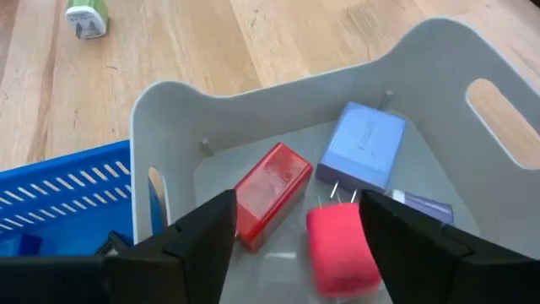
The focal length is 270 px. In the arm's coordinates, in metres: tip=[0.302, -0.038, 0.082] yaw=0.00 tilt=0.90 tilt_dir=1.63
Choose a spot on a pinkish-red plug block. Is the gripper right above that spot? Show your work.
Pinkish-red plug block: at (338, 248)
Where the gripper would land: (296, 244)
Error right in the picture: about 0.021 m
Error up in the picture: about -0.010 m
Picture right, in the arm's axes = (cos(yaw), sin(yaw)) = (cos(0.00), sin(0.00)) = (1.000, 0.000)
Picture up, in the arm's axes = (-sin(yaw), cos(yaw)) = (0.000, 1.000)
Move = error right * picture right + error up * picture up = 0.021 * (1.000, 0.000) + (-0.010) * (0.000, 1.000) = (0.021, -0.010) m
Target = tip + move = (0.302, -0.038) + (0.021, -0.010) = (0.323, -0.048) m
Length of the move = sqrt(0.021^2 + (-0.010)^2) = 0.023 m
Lined up (within 0.02 m)? 0.023 >= 0.02, so no
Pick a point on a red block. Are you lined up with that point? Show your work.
Red block: at (270, 194)
Where the gripper would land: (296, 244)
Error right in the picture: about -0.014 m
Error up in the picture: about 0.017 m
Picture right, in the arm's axes = (cos(yaw), sin(yaw)) = (cos(0.00), sin(0.00)) = (1.000, 0.000)
Picture up, in the arm's axes = (-sin(yaw), cos(yaw)) = (0.000, 1.000)
Move = error right * picture right + error up * picture up = -0.014 * (1.000, 0.000) + 0.017 * (0.000, 1.000) = (-0.014, 0.017) m
Target = tip + move = (0.302, -0.038) + (-0.014, 0.017) = (0.288, -0.021) m
Length of the move = sqrt((-0.014)^2 + 0.017^2) = 0.022 m
Lined up (within 0.02 m)? 0.022 >= 0.02, so no
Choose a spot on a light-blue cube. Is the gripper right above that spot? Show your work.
Light-blue cube: at (364, 148)
Where the gripper would land: (296, 244)
Error right in the picture: about 0.046 m
Error up in the picture: about 0.055 m
Picture right, in the arm's axes = (cos(yaw), sin(yaw)) = (cos(0.00), sin(0.00)) = (1.000, 0.000)
Picture up, in the arm's axes = (-sin(yaw), cos(yaw)) = (0.000, 1.000)
Move = error right * picture right + error up * picture up = 0.046 * (1.000, 0.000) + 0.055 * (0.000, 1.000) = (0.046, 0.055) m
Target = tip + move = (0.302, -0.038) + (0.046, 0.055) = (0.348, 0.017) m
Length of the move = sqrt(0.046^2 + 0.055^2) = 0.072 m
Lined up (within 0.02 m)? 0.072 >= 0.02, so no
